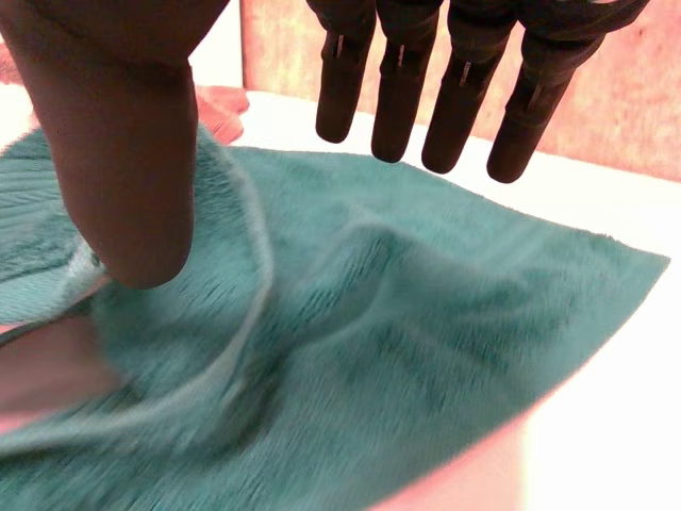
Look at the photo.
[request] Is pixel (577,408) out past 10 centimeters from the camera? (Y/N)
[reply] Y
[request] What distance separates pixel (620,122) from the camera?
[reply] approximately 51 centimeters
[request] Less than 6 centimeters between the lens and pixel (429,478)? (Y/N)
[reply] N
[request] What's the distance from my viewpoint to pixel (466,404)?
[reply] approximately 17 centimeters
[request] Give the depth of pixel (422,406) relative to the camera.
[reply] approximately 17 centimeters
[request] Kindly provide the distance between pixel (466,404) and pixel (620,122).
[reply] approximately 50 centimeters
